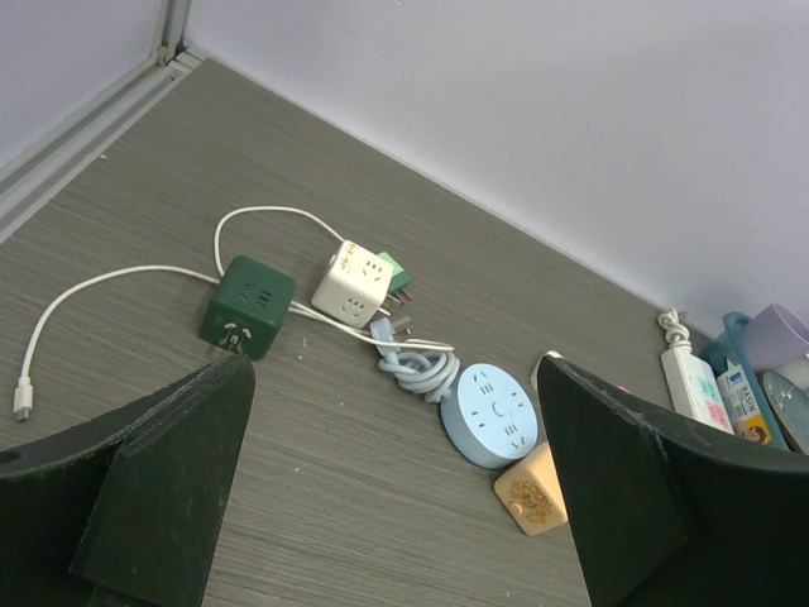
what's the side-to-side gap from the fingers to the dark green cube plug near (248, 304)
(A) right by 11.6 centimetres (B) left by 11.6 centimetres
(B) left by 11.6 centimetres
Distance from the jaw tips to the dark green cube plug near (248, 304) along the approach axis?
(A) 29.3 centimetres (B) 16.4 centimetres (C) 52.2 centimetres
(B) 16.4 centimetres
